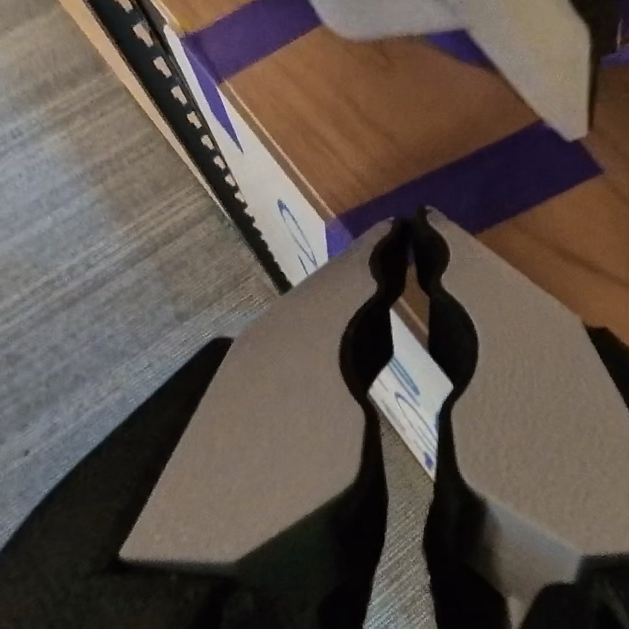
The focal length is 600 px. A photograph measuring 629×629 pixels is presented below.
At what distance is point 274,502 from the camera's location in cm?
7.4

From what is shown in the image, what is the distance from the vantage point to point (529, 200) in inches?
6.64

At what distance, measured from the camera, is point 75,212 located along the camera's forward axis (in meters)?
1.034

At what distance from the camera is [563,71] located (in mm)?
125

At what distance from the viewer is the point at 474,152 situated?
178 millimetres

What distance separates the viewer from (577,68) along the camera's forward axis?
0.412ft

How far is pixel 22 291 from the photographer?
1003 mm

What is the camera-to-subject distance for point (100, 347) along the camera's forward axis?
0.943 metres
